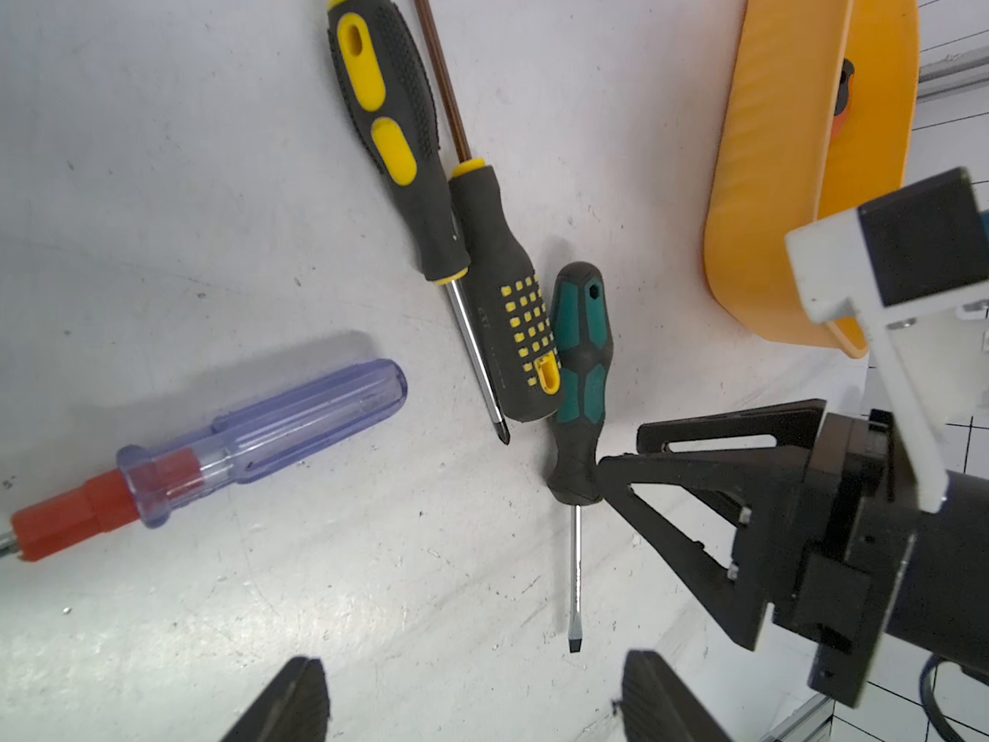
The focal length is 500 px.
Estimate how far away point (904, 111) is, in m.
0.37
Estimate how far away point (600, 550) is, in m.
0.28
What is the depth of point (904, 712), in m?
0.59
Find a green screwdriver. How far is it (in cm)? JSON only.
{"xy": [582, 322], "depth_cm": 20.7}
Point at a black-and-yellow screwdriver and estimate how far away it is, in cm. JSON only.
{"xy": [369, 37], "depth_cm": 13.9}
